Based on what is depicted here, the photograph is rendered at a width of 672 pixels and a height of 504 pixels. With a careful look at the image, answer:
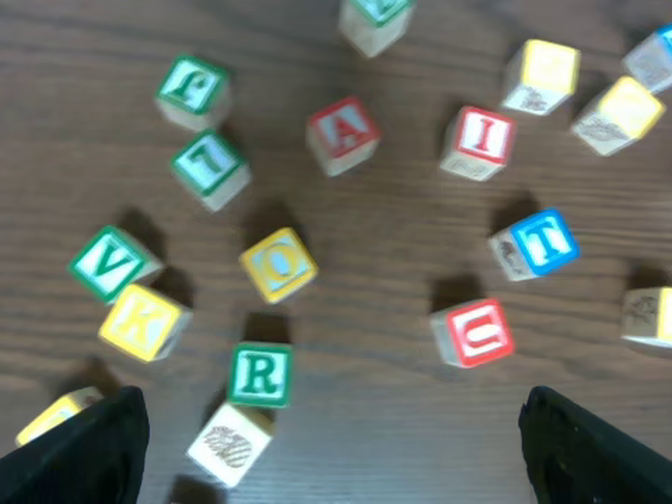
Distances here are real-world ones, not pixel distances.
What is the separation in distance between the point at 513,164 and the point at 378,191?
89mm

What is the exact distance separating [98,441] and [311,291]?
19.0 cm

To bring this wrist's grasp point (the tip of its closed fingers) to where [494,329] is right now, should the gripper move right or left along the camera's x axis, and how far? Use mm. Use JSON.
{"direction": "right", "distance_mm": 86}

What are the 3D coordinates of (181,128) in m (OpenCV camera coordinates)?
(-0.095, -0.076, 0.277)

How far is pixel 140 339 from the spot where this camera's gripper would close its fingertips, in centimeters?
16.3

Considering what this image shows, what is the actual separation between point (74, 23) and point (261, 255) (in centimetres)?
19.7

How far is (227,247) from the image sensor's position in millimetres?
268

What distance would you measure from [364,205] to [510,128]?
9.5 centimetres

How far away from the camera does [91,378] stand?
0.250m

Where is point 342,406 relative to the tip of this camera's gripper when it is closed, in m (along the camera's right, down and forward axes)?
(0.006, 0.054, 0.164)

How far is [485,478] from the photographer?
0.852 feet

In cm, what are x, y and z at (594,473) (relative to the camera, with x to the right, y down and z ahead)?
(3.7, 3.2, 6.6)

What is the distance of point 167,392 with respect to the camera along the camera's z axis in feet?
0.828

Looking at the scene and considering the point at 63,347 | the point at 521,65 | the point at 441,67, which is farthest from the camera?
the point at 441,67

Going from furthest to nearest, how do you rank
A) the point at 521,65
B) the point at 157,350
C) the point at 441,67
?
the point at 441,67, the point at 521,65, the point at 157,350

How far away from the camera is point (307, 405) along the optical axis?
10.14 inches

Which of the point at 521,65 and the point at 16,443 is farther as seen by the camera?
the point at 521,65

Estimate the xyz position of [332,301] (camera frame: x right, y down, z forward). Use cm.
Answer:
(-0.2, 2.9, 26.8)

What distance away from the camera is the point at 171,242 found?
265 millimetres

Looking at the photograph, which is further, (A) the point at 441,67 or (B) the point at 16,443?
(A) the point at 441,67

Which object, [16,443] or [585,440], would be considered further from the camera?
[16,443]

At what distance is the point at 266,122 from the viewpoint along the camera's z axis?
0.924 ft

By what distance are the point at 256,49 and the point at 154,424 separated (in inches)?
9.20

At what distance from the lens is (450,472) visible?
0.259m

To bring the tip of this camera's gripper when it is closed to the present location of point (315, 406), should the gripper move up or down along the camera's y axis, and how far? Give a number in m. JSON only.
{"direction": "down", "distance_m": 0.054}

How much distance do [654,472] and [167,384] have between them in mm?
241

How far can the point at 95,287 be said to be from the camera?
0.751 ft
